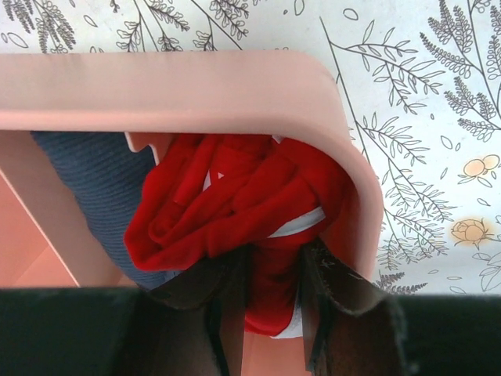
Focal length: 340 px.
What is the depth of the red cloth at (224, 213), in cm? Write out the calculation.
Real span ≈ 5.8 cm
Endpoints: (146, 178), (299, 247)
Span in pixels = √((299 − 146)² + (247 − 178)²) = 168 px
Depth = focal length × real span / span in pixels = 340 × 5.8 / 168 = 11.7 cm
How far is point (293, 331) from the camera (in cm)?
14.3
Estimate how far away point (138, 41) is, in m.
0.147
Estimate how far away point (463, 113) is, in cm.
15.1
